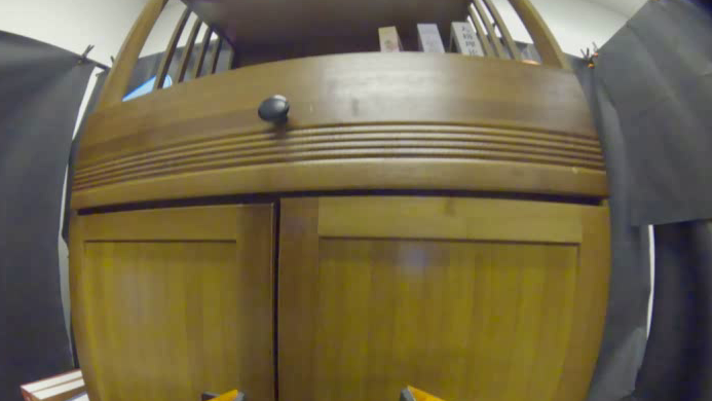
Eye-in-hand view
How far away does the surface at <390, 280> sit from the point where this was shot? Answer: Around 240 mm.
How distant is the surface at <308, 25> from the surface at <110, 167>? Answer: Around 622 mm.
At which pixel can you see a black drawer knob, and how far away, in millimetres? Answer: <273, 108>, 260 mm
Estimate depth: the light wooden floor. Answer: I can't see the light wooden floor here.
